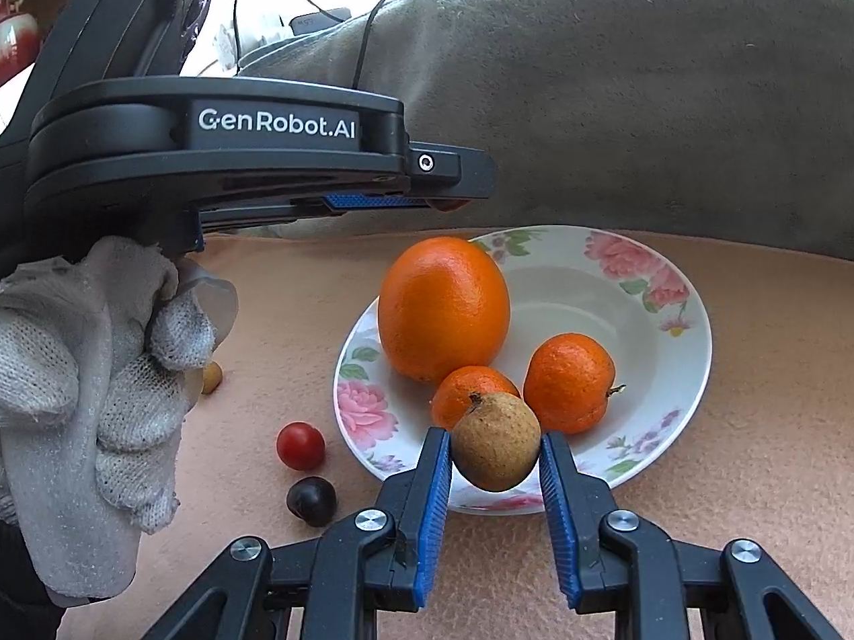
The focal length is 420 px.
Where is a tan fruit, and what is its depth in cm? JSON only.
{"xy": [497, 435], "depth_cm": 11.4}
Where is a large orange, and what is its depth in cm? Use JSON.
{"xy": [445, 302], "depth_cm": 17.6}
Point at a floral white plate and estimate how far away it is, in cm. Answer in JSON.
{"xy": [606, 287], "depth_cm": 21.9}
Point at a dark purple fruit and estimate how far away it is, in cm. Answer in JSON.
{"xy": [311, 499], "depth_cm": 16.5}
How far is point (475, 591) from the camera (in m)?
0.136
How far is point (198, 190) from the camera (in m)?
0.059
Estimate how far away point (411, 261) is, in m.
0.191
